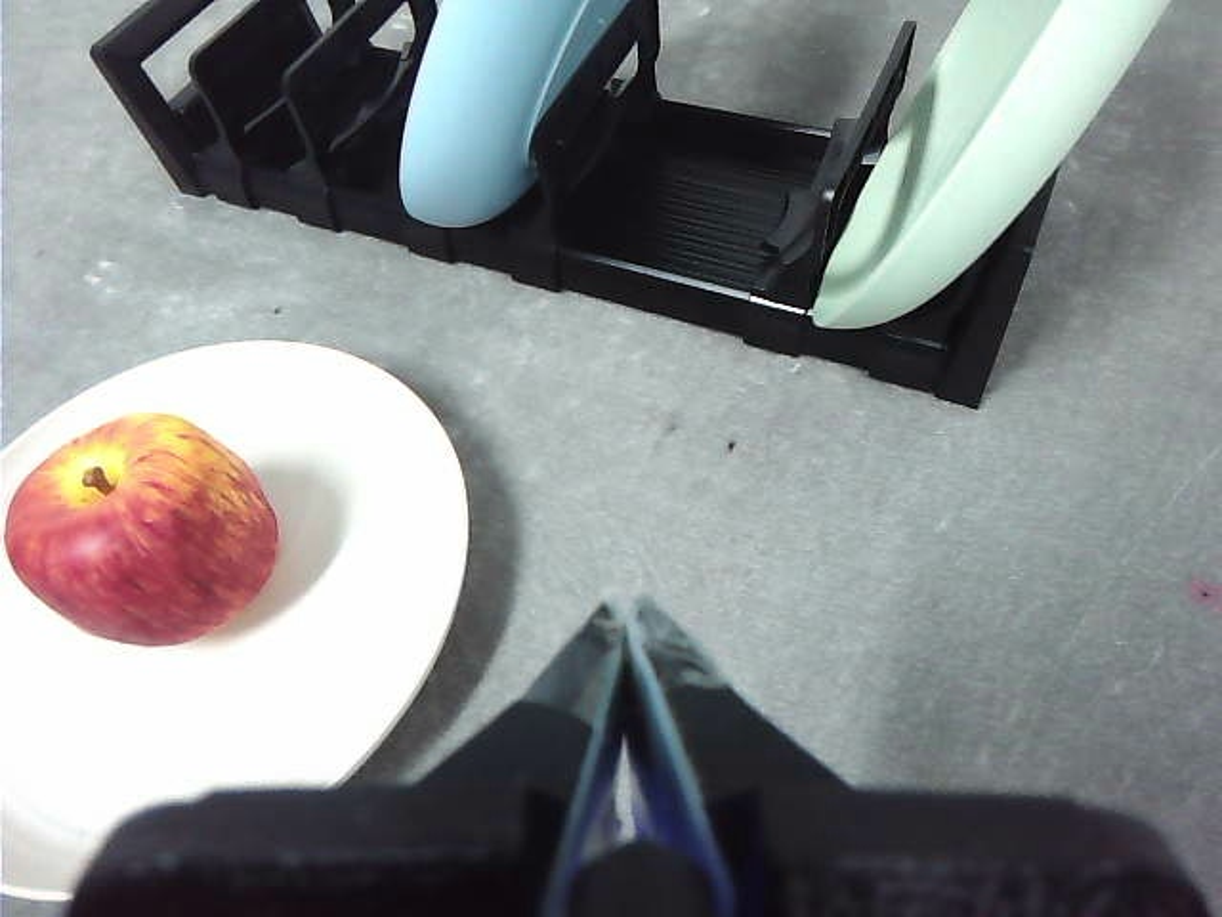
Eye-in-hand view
The answer for where the cream plate at (287, 696) is vertically in the image relative to the apple is down.
To sit at the horizontal centre of the frame, the apple should move right.
the way the cream plate at (287, 696) has to move sideways to be horizontally centred in the shot: right.
